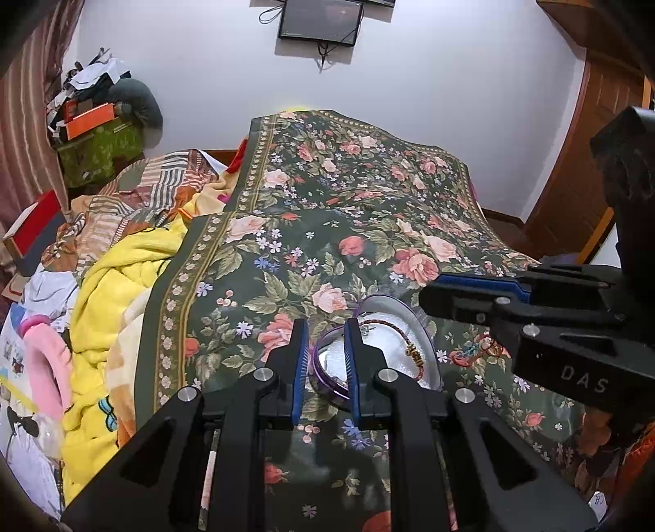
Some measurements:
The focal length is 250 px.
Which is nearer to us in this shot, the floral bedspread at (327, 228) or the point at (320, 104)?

The floral bedspread at (327, 228).

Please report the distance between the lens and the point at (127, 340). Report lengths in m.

0.187 meters.

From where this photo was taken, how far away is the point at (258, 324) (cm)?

20.4 centimeters.

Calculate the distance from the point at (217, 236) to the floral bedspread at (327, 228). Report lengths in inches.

5.3 inches.

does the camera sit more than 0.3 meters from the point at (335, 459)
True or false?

False.

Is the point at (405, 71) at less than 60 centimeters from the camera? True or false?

False.

